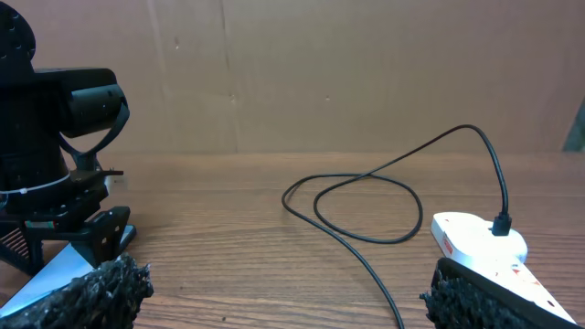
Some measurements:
lateral correction for the black connector near x=503, y=220:
right
the black connector near x=503, y=220 approach depth from the gripper tips (meters):
0.17
